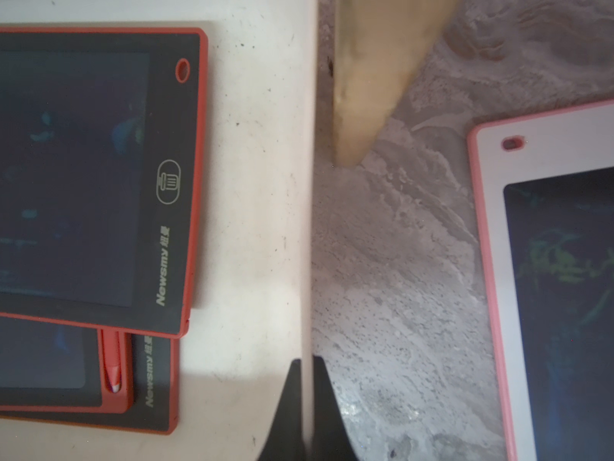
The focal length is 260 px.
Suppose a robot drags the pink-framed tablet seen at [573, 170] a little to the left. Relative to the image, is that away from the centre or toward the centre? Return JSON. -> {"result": "toward the centre"}
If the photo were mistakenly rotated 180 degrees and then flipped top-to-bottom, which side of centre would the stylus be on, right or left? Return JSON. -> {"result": "right"}
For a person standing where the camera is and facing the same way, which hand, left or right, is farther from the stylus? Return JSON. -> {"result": "right"}
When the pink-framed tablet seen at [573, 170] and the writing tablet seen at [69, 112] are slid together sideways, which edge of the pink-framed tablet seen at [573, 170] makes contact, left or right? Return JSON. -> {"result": "left"}
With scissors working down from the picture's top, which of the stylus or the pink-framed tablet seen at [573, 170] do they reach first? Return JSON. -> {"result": "the pink-framed tablet"}
